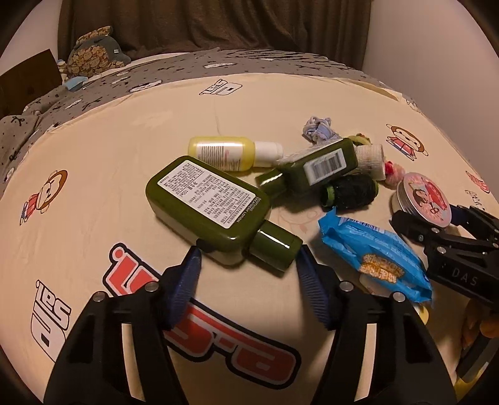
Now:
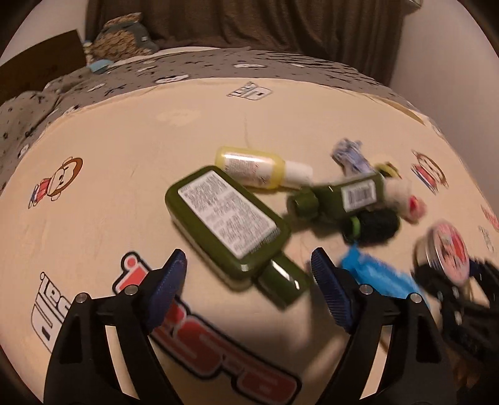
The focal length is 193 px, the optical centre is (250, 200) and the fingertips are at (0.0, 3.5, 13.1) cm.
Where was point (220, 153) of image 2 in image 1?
[192, 143]
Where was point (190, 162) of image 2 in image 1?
[166, 157]
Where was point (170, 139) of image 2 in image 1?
[147, 140]
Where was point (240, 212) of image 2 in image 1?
[220, 191]
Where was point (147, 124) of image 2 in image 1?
[125, 129]
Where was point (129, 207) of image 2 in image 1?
[114, 205]
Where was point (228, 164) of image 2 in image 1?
[200, 153]
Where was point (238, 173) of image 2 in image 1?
[211, 160]
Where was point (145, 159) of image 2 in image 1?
[125, 161]
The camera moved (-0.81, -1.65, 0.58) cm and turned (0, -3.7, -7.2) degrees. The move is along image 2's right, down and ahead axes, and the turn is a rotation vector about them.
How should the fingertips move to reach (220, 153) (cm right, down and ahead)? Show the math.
In image 1: (192, 143)
Lens distortion: too large to triangulate
Depth ≈ 15.2 cm
Right of the camera ≈ -2.4 cm
Down from the camera ≈ -3.9 cm
Offset = (right, down, depth) - fingertips = (-2.4, -3.9, 15.2) - (0.0, 3.5, 13.1) = (-2.4, -7.4, 2.1) cm
Between the fingers? no
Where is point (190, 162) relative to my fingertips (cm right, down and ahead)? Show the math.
In image 1: (166, 157)
Lens distortion: too large to triangulate
Depth ≈ 18.2 cm
Right of the camera ≈ -5.9 cm
Down from the camera ≈ -3.8 cm
Offset = (right, down, depth) - fingertips = (-5.9, -3.8, 18.2) - (0.0, 3.5, 13.1) = (-5.9, -7.3, 5.1) cm
Between the fingers? no
